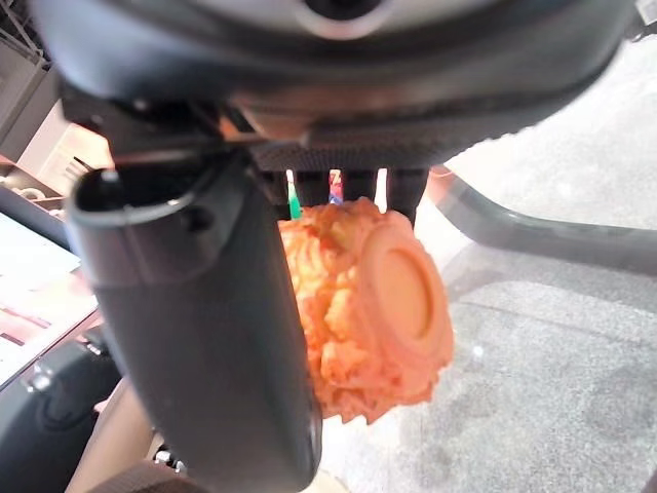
**Question:** Which is nearer in depth, the surface at (243, 465) or the surface at (327, 386)?
A. the surface at (327, 386)
B. the surface at (243, 465)
**Answer:** B

**Question:** Answer this for the image: the surface at (372, 349) closer to the camera than the surface at (224, 453)?
A. No
B. Yes
**Answer:** A

**Question:** Need to know the nearer one: the surface at (583, 383) or the surface at (546, 77).
A. the surface at (546, 77)
B. the surface at (583, 383)
**Answer:** A

